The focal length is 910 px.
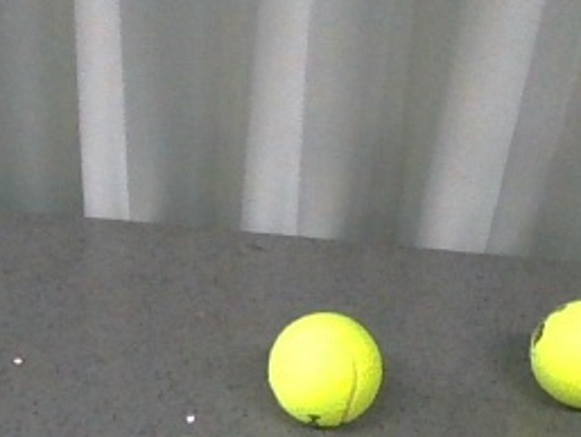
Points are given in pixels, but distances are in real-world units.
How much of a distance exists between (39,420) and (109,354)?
7.8 cm

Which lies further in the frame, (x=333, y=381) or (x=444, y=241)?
(x=444, y=241)

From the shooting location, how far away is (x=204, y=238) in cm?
74.3

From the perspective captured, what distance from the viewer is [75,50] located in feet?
2.295

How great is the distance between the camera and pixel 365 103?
71.7 centimetres

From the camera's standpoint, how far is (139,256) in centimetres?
70.4

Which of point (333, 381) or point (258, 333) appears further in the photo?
point (258, 333)

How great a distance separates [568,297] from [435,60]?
21.0cm

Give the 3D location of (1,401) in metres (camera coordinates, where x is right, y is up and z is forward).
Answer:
(-0.174, -0.110, 0.525)

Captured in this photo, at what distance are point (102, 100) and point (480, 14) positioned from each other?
288 mm

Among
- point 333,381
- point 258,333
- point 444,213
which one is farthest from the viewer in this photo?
point 444,213

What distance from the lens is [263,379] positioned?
0.574 metres

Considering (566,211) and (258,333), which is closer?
(258,333)

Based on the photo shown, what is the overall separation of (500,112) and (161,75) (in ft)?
0.846

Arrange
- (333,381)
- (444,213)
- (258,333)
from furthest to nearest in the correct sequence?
(444,213), (258,333), (333,381)

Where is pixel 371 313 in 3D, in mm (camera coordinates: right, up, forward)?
(59, -70, 664)

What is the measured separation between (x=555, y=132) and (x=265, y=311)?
0.269 meters

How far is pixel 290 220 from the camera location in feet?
2.462

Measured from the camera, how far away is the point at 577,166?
0.746m

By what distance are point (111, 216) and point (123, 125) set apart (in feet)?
0.296

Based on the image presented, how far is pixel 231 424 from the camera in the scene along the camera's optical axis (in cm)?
52.8

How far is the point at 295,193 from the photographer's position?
2.418 feet

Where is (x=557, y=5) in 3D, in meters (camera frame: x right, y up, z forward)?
(0.187, 0.149, 0.671)
